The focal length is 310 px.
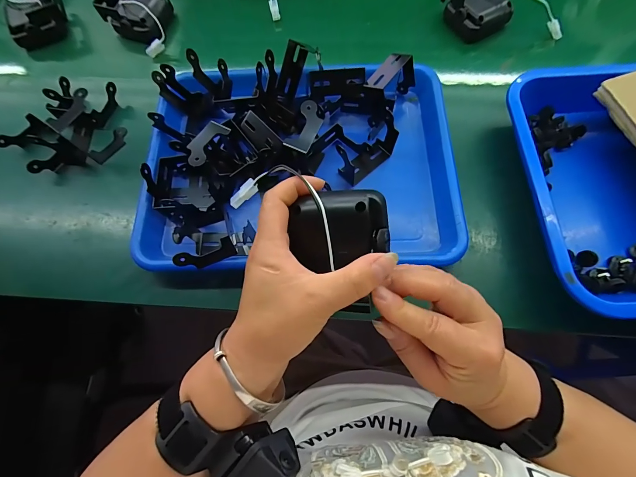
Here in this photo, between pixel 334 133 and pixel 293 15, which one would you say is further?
pixel 293 15

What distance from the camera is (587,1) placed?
2.183ft

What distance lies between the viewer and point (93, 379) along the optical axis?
564 millimetres

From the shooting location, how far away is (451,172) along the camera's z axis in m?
0.326

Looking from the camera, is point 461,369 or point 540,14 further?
point 540,14

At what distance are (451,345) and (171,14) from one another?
56.1cm

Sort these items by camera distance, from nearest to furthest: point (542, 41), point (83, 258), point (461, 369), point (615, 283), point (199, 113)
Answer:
point (461, 369)
point (615, 283)
point (83, 258)
point (199, 113)
point (542, 41)

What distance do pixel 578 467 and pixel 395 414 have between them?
5.40 inches

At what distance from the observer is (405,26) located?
448 mm

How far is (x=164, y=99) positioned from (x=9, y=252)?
235 mm

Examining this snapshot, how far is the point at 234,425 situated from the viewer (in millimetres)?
198

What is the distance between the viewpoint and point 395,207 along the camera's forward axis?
1.134ft

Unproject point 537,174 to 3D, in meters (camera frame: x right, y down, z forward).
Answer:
(0.210, -0.061, 0.301)

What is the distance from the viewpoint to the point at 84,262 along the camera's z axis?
335 mm

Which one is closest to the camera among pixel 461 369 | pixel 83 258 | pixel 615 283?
pixel 461 369

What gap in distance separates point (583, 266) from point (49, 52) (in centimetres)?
74.4

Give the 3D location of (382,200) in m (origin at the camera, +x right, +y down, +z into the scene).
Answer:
(0.043, -0.026, 0.211)

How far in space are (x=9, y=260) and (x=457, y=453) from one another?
45.9 centimetres

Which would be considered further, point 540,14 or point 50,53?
point 50,53

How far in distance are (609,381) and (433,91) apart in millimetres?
1133

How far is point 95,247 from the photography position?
34.0cm

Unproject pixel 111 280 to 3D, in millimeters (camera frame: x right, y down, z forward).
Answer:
(-215, 44, 328)

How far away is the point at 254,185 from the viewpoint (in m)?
0.240
